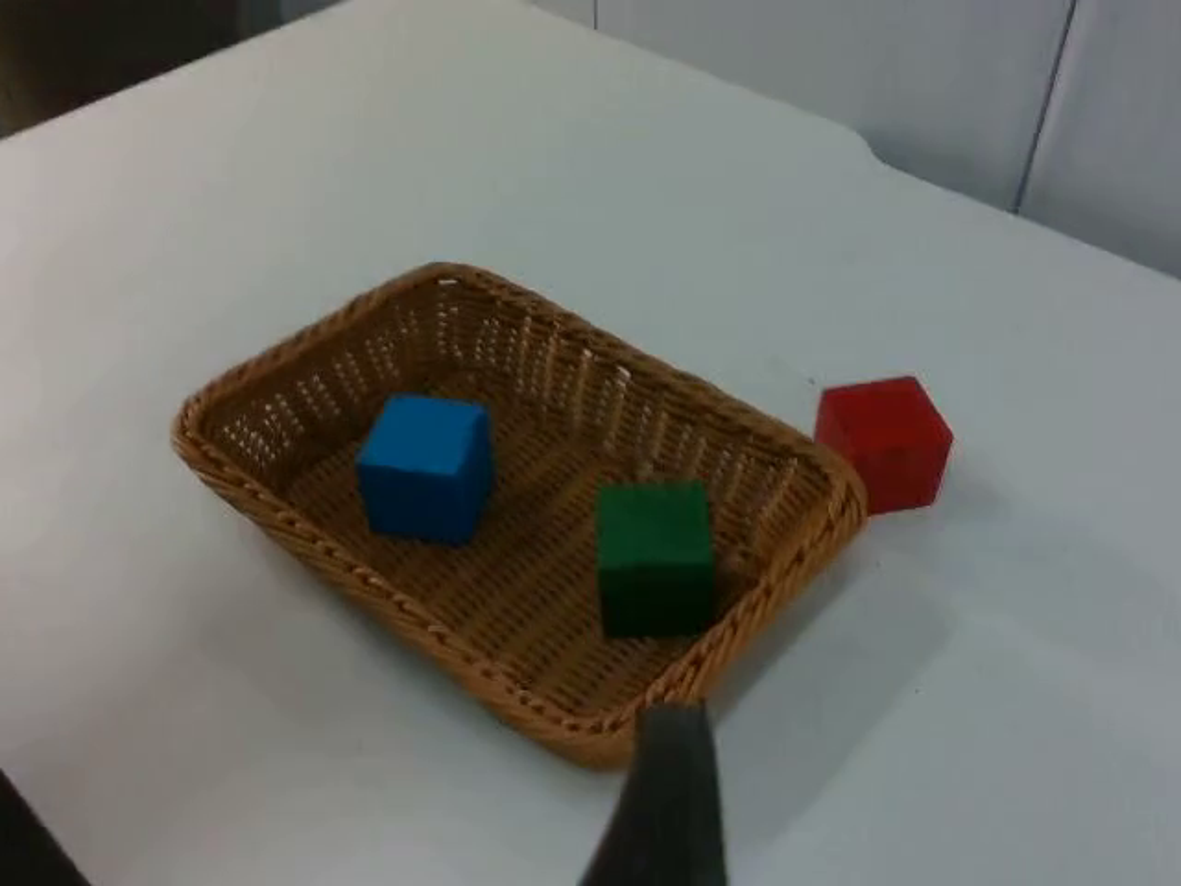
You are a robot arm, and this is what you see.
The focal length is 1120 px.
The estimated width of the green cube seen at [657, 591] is 4.8 centimeters.
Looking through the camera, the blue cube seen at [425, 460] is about 52.0 centimeters away.
